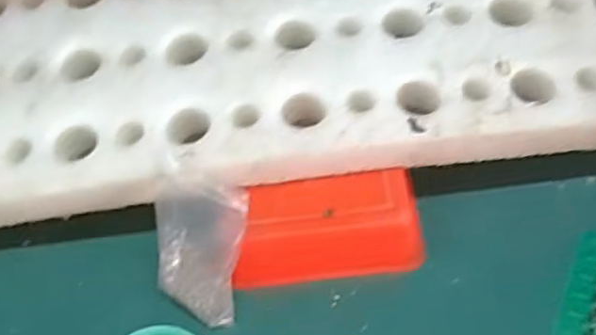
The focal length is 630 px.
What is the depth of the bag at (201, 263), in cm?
36.7
